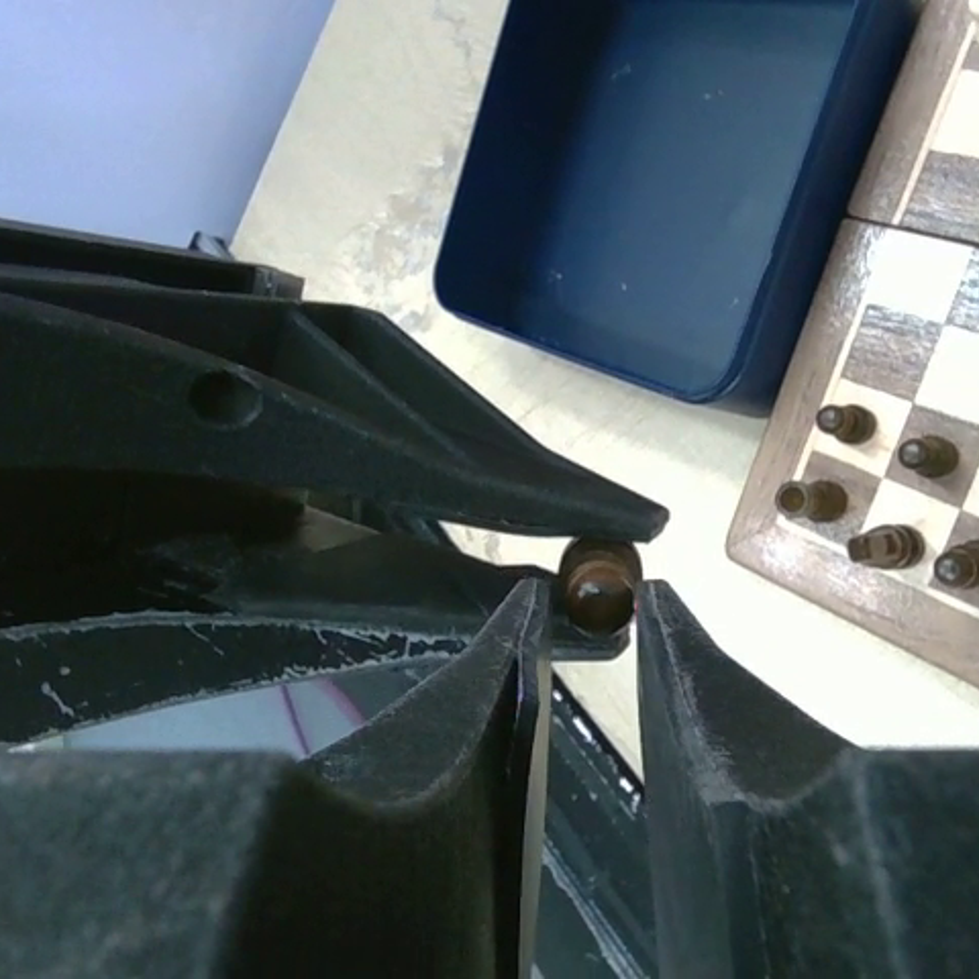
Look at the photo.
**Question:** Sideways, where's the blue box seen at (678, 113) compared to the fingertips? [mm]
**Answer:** Close to 38 millimetres right.

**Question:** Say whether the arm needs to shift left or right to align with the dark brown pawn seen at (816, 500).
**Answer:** Pretty sure it's right.

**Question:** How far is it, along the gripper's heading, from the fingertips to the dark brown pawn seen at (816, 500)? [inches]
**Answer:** The dark brown pawn seen at (816, 500): 5.0 inches.

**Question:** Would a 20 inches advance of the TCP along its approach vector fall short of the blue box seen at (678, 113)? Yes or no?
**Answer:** no

